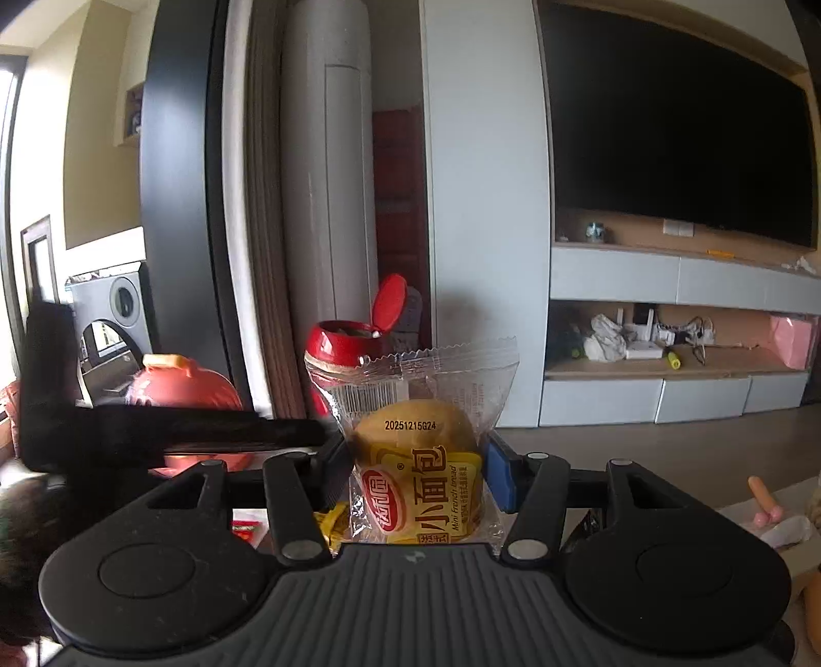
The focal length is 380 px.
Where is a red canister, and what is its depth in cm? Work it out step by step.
Pixel: (337, 346)
Opposite edges: (309, 368), (404, 304)
Apparent span = √((404 - 309)² + (368 - 304)²) = 115 px
True span ≈ 34.1 cm
Distance from the camera = focal length × true span / apparent span = 380 × 34.1 / 115 = 112.7 cm
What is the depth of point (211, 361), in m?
1.157
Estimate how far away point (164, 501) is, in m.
0.067
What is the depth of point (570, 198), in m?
1.316
